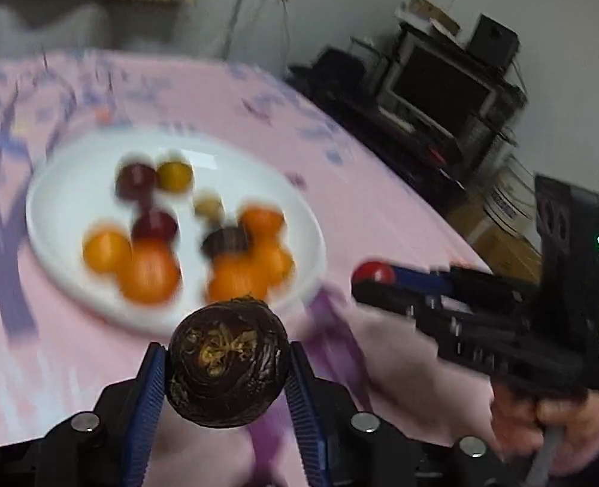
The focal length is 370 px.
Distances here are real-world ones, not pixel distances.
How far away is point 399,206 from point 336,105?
896mm

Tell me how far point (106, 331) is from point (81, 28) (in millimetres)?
987

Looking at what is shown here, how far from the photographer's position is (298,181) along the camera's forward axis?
463 millimetres

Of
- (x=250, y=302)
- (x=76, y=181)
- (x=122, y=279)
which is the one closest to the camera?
(x=250, y=302)

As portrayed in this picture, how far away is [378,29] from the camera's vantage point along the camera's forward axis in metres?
1.493

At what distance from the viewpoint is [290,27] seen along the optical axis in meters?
1.250

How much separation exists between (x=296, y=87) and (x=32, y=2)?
1.020 m

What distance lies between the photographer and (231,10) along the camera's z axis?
1.055 metres

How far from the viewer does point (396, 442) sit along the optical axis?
6.8 centimetres

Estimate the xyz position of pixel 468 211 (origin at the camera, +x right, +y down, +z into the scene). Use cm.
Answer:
(65.9, -12.8, 131.7)

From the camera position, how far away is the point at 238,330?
0.358ft

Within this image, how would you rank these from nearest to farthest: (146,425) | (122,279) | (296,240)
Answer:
(146,425)
(122,279)
(296,240)

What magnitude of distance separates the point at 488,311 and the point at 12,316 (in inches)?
12.59

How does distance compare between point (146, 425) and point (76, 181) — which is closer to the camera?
point (146, 425)

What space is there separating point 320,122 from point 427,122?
1.039 metres

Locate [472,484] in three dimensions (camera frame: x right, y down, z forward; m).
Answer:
(0.036, 0.044, 0.054)

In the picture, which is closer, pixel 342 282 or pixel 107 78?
pixel 342 282

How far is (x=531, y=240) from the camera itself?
1380mm

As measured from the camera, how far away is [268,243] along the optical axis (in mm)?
286

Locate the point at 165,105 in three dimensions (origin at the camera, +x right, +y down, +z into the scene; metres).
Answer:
(-0.187, -0.203, 0.483)

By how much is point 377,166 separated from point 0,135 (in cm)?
53.5

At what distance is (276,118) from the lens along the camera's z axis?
59.5 centimetres
